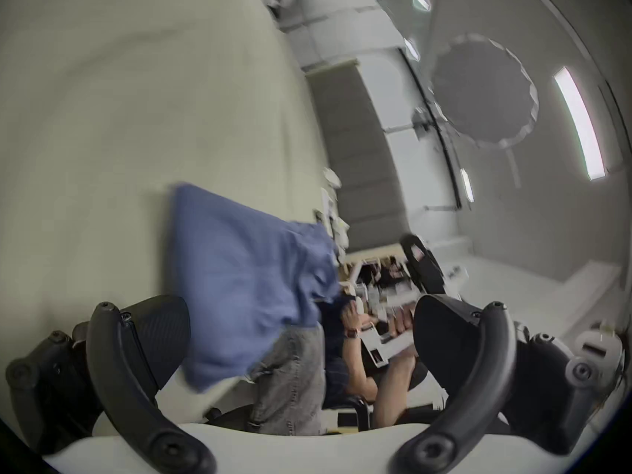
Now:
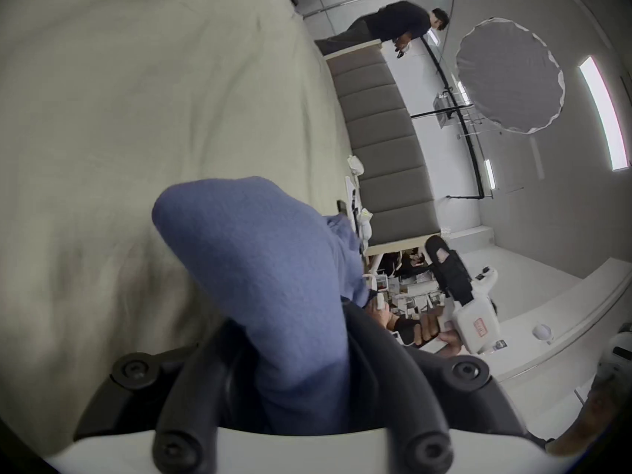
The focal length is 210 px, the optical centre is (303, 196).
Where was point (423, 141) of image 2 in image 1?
[396, 156]
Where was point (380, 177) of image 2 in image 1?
[357, 189]
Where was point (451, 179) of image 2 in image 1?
[428, 190]
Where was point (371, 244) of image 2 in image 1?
[348, 252]
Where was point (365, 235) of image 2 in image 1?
[342, 244]
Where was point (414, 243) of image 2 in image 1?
[390, 250]
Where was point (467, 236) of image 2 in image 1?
[445, 246]
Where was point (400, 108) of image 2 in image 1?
[375, 124]
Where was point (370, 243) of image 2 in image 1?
[347, 252]
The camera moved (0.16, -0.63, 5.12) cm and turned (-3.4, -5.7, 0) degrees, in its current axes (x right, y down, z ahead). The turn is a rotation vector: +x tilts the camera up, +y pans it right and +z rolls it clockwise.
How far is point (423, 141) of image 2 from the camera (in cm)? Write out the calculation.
Match in image 1: (396, 156)
Lens distortion: too large to triangulate
Estimated depth: about 580.0 cm
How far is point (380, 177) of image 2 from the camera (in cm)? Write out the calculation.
Match in image 1: (357, 189)
Lens distortion: small
With the camera's turn undone = (357, 189) rotated by (3.4, 5.7, 0) degrees = (380, 176)
Parallax in y = 176 - 177 = -1 px, too small to triangulate
Estimated depth: about 95.2 cm
